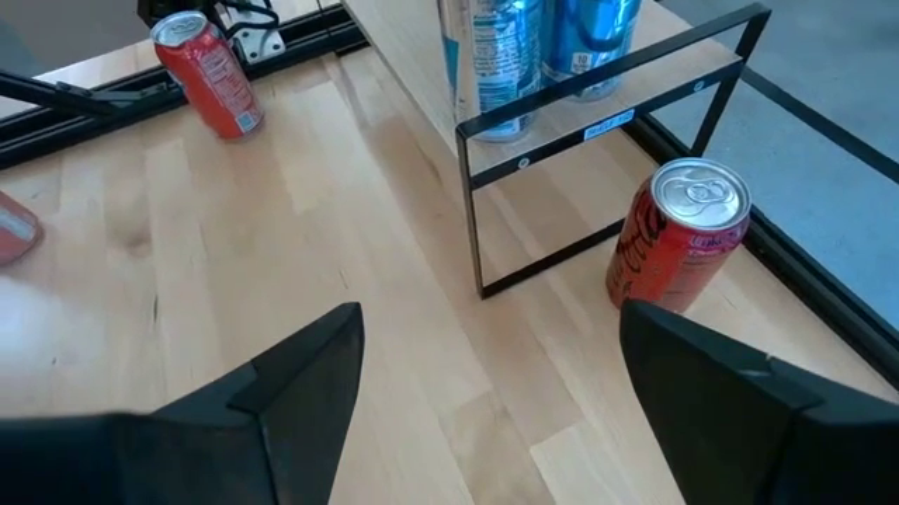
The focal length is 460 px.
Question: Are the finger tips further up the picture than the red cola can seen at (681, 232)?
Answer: No

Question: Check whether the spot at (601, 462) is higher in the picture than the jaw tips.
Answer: No

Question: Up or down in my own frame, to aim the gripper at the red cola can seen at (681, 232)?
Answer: Down

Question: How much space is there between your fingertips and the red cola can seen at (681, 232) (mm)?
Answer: Around 202 mm

